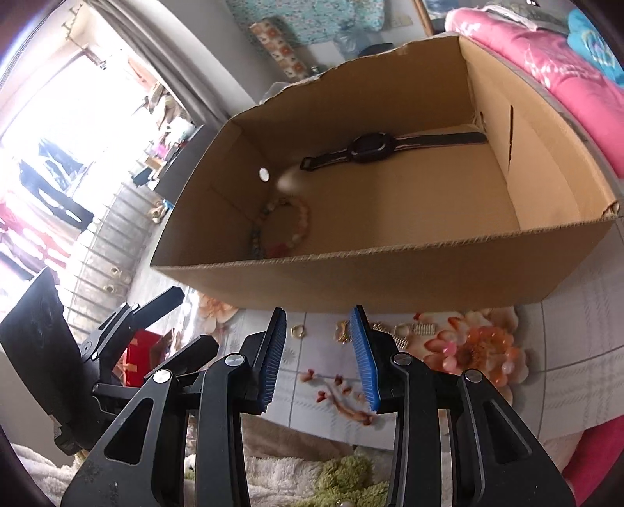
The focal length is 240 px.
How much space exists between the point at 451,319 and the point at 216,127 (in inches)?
75.23

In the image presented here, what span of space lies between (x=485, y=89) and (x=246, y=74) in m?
1.859

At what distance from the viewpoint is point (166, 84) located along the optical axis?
3.694 ft

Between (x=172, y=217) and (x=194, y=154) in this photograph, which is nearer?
(x=172, y=217)

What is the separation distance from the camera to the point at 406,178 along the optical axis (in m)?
0.203

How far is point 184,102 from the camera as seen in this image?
1.282 m

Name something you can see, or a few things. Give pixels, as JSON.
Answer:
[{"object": "curtained window", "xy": [59, 129]}]

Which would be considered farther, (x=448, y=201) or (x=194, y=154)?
(x=194, y=154)

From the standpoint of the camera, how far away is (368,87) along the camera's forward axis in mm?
187

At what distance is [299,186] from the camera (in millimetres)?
274

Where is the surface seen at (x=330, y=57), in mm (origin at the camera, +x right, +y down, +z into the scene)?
(92, -1607, 1446)

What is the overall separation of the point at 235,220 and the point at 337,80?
182mm

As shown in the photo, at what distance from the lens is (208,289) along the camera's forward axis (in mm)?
176

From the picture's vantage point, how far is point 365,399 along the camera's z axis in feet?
0.454

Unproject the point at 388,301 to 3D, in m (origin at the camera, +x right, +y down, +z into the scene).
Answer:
(0.040, 0.026, 0.132)

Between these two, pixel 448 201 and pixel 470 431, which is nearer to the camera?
pixel 470 431

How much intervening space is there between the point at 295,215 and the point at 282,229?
0.020 m

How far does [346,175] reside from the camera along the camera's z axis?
0.243 m
